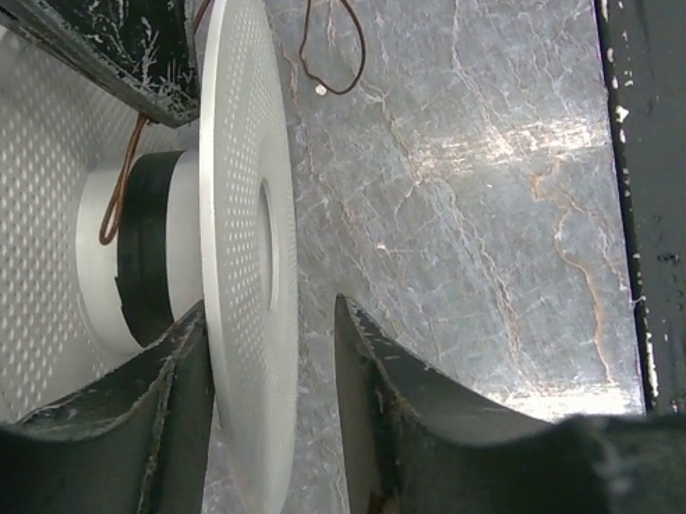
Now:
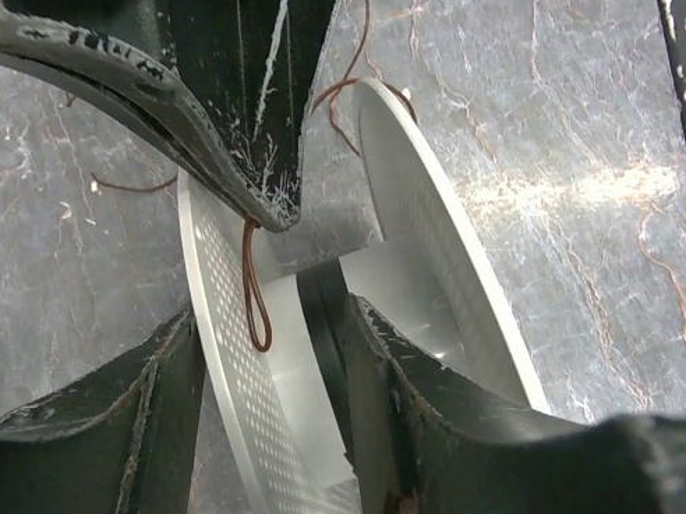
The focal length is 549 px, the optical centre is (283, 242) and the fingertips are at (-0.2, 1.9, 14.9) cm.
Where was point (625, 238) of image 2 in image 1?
[540, 239]
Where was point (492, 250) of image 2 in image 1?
[404, 251]
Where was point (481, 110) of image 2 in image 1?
[398, 104]
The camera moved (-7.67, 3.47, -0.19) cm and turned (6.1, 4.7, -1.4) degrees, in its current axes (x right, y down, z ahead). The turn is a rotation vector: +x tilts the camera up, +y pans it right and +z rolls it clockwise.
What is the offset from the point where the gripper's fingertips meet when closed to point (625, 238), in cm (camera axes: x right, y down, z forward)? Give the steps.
Match in image 1: (540, 239)
Lens distortion: small
Corrected for the turn = (540, 239) rotated by (-6.1, -4.7, 1.4) degrees = (488, 302)
Parallax in x = 488 - 625 = -137 px
Pixels from centre = 488 - 283 = 205 px
Depth = (focal length * move right - pixels from centre * move ahead) / parallax = (549 * (-7.67) - 205 * (-0.19)) / (-137) = (-4210.83 - (-38.95)) / (-137) = -4171.88 / (-137) = 30.5 cm
Right of the camera ≈ 19.3 cm
Down from the camera ≈ -0.2 cm
From the fingertips = (right, down, depth) - fingertips = (19.3, -0.2, 30.5) - (-0.2, 1.9, 14.9) = (19.5, -2.1, 15.6) cm
Between the fingers? no
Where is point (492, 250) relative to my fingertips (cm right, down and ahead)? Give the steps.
Match in image 1: (404, 251)
Lens distortion: small
Corrected for the turn = (404, 251) rotated by (-6.1, -4.7, 1.4) degrees = (357, 312)
Parallax in x = 357 - 492 = -135 px
Pixels from centre = 357 - 283 = 74 px
Depth = (focal length * move right - pixels from centre * move ahead) / parallax = (549 * (-7.67) - 74 * (-0.19)) / (-135) = (-4210.83 - (-14.06)) / (-135) = -4196.77 / (-135) = 31.1 cm
Right of the camera = (x - centre x) * depth / focal length = (492 - 283) * 31.1 / 549 = 11.8 cm
Down from the camera = (y - centre y) * depth / focal length = (250 - 242) * 31.1 / 549 = 0.5 cm
From the fingertips = (right, down, depth) - fingertips = (11.8, 0.5, 31.1) - (-0.2, 1.9, 14.9) = (12.0, -1.4, 16.2) cm
Between the fingers? no
